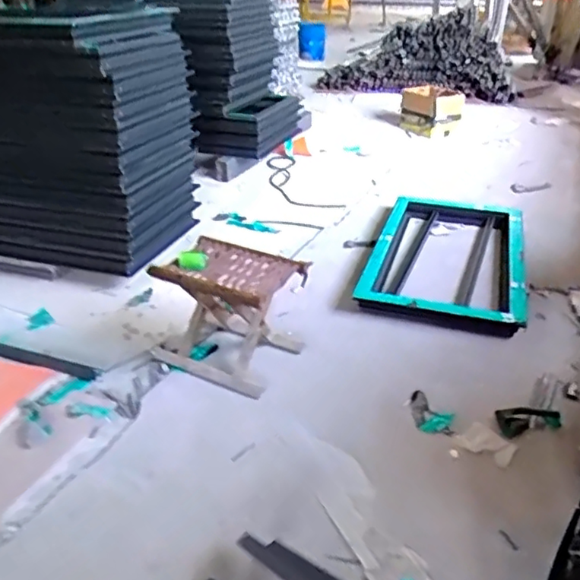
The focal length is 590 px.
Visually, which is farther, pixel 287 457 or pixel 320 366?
pixel 320 366

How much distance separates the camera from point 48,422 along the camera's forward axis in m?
1.33

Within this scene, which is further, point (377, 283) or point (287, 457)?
point (377, 283)

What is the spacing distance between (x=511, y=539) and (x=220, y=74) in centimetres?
205.4

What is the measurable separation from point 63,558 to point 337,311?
38.68 inches

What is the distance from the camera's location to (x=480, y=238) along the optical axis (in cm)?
220.4

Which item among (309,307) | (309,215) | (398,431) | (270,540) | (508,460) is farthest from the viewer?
(309,215)

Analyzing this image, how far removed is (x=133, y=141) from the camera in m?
1.68

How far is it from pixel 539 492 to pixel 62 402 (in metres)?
1.06

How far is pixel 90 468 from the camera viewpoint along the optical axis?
1.24 m

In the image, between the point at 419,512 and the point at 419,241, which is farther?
the point at 419,241

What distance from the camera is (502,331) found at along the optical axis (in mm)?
1649

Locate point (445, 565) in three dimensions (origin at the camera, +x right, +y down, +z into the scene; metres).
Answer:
(0.273, 0.484, 1.039)

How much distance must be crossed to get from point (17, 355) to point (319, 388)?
810mm

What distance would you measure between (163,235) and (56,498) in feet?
3.37

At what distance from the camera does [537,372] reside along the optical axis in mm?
1595

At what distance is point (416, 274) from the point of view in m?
1.98

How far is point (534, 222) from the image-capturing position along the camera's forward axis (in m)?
2.63

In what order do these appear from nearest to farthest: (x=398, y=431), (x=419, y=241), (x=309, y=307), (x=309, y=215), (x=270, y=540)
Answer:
(x=270, y=540)
(x=398, y=431)
(x=309, y=307)
(x=419, y=241)
(x=309, y=215)

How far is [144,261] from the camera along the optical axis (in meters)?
1.93

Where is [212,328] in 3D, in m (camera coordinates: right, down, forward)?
(-0.220, 0.110, 1.670)

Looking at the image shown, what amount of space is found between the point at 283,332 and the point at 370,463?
1.666 ft

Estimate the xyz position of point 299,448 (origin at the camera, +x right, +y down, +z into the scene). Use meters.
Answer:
(0.022, 0.352, 1.314)
